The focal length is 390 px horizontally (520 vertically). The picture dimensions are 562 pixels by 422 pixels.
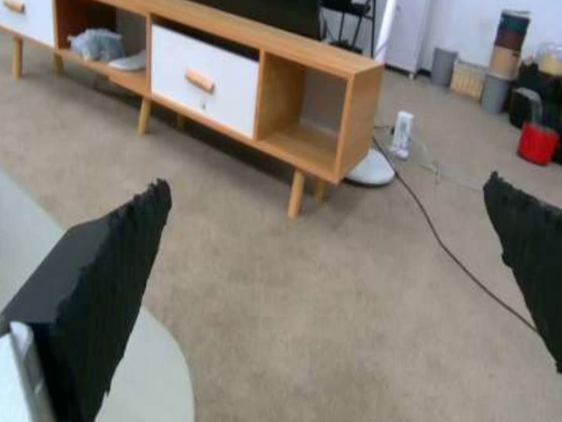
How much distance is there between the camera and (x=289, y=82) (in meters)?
1.36

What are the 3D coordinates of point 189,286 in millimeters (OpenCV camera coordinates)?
(-220, 136, 955)

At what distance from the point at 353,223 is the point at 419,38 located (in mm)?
2889

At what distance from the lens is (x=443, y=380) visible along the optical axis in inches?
33.32

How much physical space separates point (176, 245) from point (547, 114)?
2385 mm

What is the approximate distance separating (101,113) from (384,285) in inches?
51.52

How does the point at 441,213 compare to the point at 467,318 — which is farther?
the point at 441,213

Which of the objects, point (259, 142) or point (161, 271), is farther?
point (259, 142)

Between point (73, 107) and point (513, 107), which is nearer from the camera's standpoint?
point (73, 107)

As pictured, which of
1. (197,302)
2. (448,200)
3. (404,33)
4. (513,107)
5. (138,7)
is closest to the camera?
(197,302)

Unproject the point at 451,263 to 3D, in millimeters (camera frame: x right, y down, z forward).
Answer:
(551, 128, 1228)

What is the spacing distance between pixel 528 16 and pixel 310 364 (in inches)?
124.87

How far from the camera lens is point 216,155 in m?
1.55

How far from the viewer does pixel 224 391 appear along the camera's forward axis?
733 mm

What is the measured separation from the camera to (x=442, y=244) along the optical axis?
1.32 meters

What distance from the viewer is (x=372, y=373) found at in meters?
0.83

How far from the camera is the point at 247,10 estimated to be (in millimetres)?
1550

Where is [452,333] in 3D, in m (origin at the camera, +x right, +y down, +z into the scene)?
(0.438, 0.234, 0.975)

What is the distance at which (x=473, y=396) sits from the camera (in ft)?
2.71

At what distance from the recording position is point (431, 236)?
134.6 cm

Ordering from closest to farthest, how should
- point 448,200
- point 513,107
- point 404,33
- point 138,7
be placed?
point 138,7
point 448,200
point 513,107
point 404,33

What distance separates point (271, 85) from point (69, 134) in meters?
0.79

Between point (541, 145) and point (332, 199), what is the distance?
157.9cm
